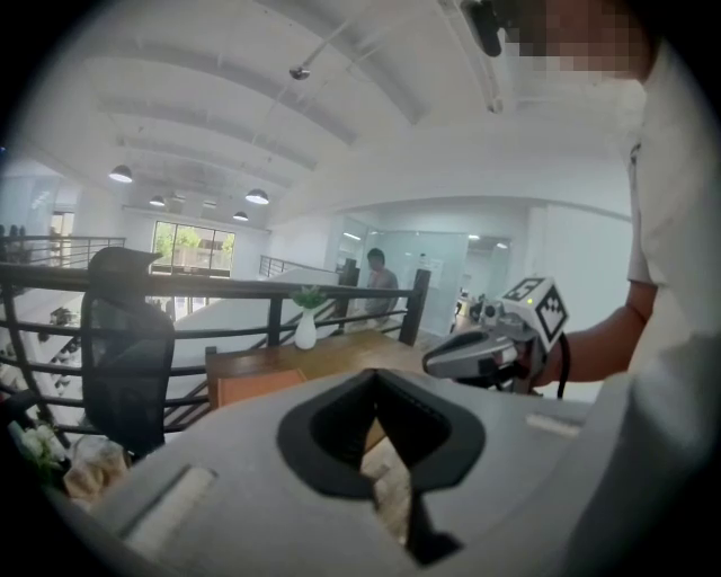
Q: distance camera pixel (380, 171)
Use m. Number only.
A: 2.56
Q: From pixel (393, 162), how far is pixel (450, 180) in m? Number only.
A: 1.10
Q: Find the distance between pixel (423, 201) and the camera. Use m. Number only.
A: 2.09
Q: Could you tell me how far apart pixel (380, 171) and pixel (423, 201) really are in m? Number only.
A: 1.07
